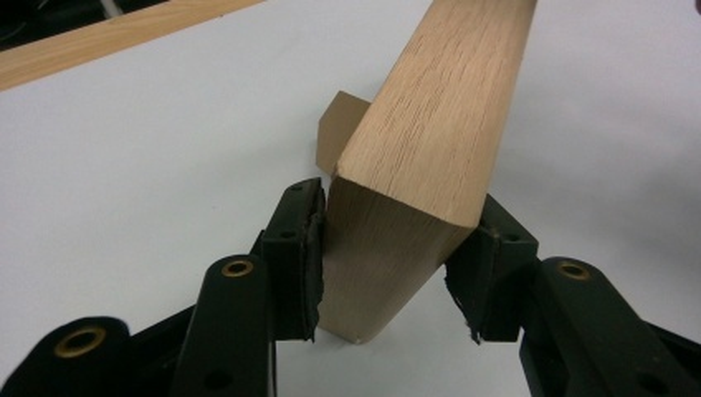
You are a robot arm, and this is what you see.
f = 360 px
| viewer distance to the block @ (430, 131) | 83 mm |
| dist pixel (582, 32) to the block @ (430, 131) | 320 mm |
| less depth (pixel (486, 93) vs pixel (591, 161)) | Pixel (486, 93) |
| more distant of pixel (80, 133) / pixel (414, 58) | Pixel (80, 133) |
| closer one (pixel (582, 32), pixel (283, 381)) | Pixel (283, 381) |
| pixel (589, 95) depth value | 264 mm |
